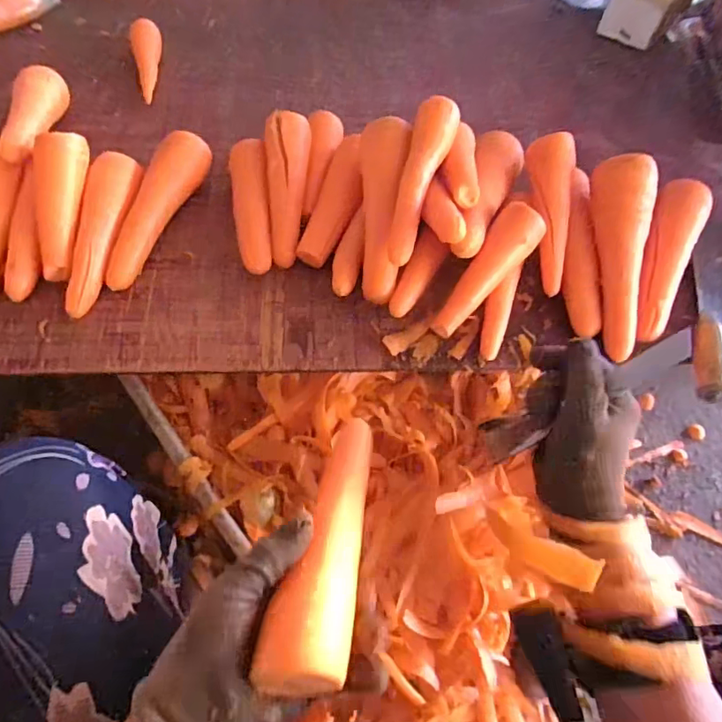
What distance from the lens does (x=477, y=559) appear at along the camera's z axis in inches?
18.42

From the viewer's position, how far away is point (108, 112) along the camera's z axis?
675mm

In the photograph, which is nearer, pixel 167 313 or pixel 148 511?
pixel 148 511

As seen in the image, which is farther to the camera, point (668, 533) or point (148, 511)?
point (668, 533)

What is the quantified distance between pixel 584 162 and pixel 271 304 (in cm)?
44.8

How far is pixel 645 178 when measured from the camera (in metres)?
0.52

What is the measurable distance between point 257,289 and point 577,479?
0.36 meters

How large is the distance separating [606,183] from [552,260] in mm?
107

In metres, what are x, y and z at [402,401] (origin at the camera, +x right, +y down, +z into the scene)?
(0.047, 0.046, 0.593)

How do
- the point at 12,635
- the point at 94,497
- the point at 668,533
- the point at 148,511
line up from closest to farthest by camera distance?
the point at 12,635, the point at 94,497, the point at 148,511, the point at 668,533

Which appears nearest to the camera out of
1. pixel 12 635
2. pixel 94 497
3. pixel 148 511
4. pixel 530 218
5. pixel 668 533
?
pixel 12 635

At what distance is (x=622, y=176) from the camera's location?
1.752ft

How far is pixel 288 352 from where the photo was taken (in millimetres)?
517

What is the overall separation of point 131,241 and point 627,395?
490 mm

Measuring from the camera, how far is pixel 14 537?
325 mm

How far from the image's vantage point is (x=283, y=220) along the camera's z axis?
0.56 meters

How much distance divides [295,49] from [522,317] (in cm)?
53.2

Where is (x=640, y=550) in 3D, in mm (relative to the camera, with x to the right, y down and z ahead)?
(183, 124, 340)

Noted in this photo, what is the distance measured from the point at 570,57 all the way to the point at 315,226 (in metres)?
0.54

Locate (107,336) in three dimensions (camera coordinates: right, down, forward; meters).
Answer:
(-0.249, -0.024, 0.515)

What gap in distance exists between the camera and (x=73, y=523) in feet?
1.12

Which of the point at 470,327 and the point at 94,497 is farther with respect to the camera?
the point at 470,327

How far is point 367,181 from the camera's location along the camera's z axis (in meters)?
0.54
